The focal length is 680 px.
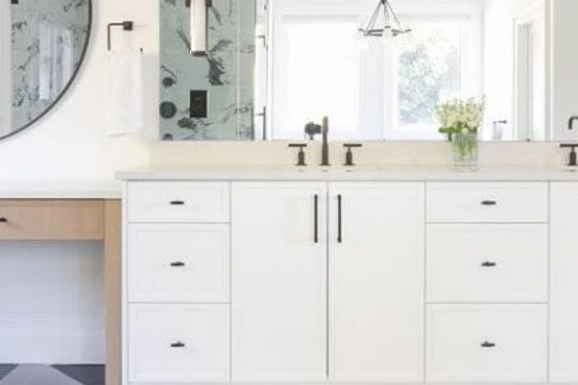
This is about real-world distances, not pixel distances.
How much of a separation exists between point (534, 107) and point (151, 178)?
1687 millimetres

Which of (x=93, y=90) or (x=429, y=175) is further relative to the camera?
(x=93, y=90)

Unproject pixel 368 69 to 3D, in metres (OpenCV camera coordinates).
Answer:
(0.35, -0.55, 2.97)

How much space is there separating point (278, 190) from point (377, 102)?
0.72 m

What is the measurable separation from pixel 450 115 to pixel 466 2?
50 centimetres

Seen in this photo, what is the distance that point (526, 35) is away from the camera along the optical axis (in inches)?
115

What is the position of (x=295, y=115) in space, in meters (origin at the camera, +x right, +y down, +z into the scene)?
(0.03, -0.35, 2.97)

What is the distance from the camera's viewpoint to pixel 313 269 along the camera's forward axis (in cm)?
260

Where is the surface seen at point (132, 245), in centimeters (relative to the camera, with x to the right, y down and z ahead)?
(-59, 19, 257)

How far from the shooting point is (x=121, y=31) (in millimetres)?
2998

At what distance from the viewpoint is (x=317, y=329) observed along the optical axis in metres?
2.62

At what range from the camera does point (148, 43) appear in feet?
9.80

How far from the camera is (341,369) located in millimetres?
2633

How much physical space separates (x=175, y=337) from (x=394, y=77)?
1429 millimetres

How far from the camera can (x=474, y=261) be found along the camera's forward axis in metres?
2.59

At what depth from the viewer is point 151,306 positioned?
2.60 meters

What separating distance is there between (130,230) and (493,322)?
1412 millimetres

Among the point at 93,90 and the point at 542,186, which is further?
the point at 93,90

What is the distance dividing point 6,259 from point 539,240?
2.34 m

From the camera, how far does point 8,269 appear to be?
10.5 feet
